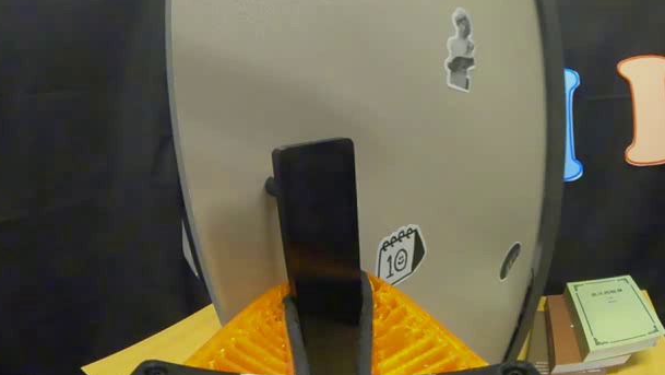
What's the distance to the surface at (138, 45) from the camera position in centimetres? Reply in plain English. That's 79.7 cm.
Depth reading at the surface at (349, 50) in centimetres? Reply in plain English. It's 16.1 cm away.
At what distance from the camera does the surface at (444, 365) appear in centimetres? Reply in plain English. Somewhere near 9.0 cm.
Camera-wise, the surface at (104, 163) or the surface at (270, 32), which is closer? Reply in plain English. The closer one is the surface at (270, 32).
what is distance of the surface at (328, 194) to the camera
(in centimetres) Reply in plain English. Close to 12.4 cm.
Measure how far the surface at (328, 194) and the surface at (138, 45) are from each other. (in centimetres) Reply in plain English. Best guess: 97.3 cm.
Give me the range from the camera to the surface at (220, 44). (in centimetres) Reply in plain English. Somewhere near 12.1 cm.
